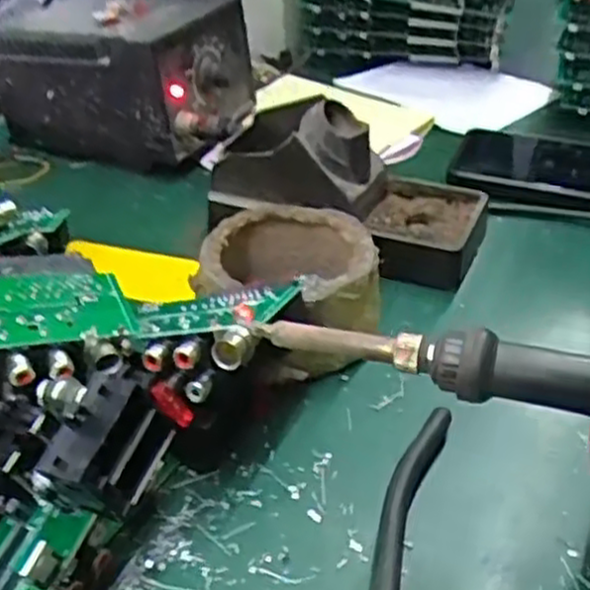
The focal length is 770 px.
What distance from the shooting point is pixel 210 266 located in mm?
349

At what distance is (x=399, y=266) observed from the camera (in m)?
0.407

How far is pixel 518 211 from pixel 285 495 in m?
0.255

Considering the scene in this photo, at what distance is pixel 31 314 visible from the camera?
284 mm

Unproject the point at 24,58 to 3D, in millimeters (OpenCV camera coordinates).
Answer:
(-179, -156, 510)

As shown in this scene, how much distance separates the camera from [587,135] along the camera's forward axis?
55.2 centimetres

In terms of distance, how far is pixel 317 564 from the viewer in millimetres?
275

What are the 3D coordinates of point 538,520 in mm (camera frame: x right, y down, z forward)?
(90, 83, 283)

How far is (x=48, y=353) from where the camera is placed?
27.9 cm

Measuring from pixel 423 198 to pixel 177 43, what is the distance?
0.189 meters

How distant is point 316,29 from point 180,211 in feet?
0.840

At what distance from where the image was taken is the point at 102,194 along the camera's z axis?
520 millimetres

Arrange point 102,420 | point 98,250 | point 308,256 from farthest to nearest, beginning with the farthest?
point 98,250
point 308,256
point 102,420

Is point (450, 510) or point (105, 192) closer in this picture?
point (450, 510)

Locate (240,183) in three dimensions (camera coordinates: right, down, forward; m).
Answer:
(-0.031, -0.063, 0.436)

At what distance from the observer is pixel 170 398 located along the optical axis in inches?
9.74

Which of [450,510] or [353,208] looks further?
[353,208]

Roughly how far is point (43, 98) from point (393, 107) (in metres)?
0.261

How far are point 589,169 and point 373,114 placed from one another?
175 mm

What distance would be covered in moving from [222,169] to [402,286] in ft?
0.414

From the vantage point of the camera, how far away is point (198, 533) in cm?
28.6

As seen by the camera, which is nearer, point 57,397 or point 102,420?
point 102,420

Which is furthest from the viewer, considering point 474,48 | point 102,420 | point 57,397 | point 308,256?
point 474,48
